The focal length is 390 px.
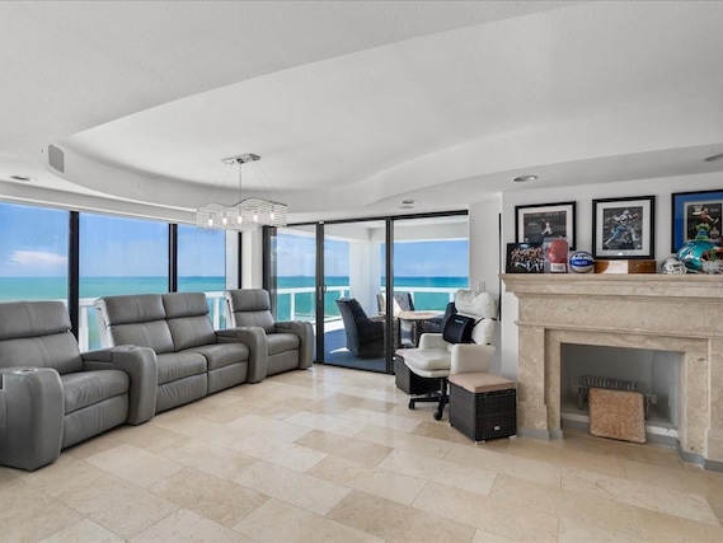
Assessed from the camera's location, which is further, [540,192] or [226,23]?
[540,192]

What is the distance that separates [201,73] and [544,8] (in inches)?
50.7

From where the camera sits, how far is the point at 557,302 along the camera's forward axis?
3.21 m

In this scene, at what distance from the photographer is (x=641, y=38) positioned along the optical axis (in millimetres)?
1703

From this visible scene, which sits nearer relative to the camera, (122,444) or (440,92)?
(440,92)

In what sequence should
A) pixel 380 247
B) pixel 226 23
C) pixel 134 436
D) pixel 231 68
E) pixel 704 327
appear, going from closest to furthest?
1. pixel 226 23
2. pixel 231 68
3. pixel 704 327
4. pixel 134 436
5. pixel 380 247

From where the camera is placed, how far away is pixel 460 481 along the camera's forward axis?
253 cm

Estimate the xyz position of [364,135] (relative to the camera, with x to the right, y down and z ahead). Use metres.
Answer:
(0.03, -1.07, 3.10)

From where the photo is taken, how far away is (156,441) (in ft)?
10.5

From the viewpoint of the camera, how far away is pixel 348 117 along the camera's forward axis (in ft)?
9.02

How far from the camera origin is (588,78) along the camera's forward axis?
207 centimetres

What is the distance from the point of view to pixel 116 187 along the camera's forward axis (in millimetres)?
4186

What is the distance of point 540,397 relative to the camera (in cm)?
323

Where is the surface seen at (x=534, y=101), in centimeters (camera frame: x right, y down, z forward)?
(106, -104, 237)

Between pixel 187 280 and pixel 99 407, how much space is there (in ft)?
9.83

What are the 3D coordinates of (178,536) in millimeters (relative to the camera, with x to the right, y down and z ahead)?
(-934, 1355, 2051)

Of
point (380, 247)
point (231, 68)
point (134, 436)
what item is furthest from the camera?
point (380, 247)

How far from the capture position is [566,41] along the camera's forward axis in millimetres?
1745

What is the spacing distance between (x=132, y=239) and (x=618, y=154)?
5897 millimetres

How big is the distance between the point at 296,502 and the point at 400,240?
142 inches

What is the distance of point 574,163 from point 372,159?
1755 mm

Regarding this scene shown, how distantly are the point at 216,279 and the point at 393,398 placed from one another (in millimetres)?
3757

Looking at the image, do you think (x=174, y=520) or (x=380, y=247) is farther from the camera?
(x=380, y=247)
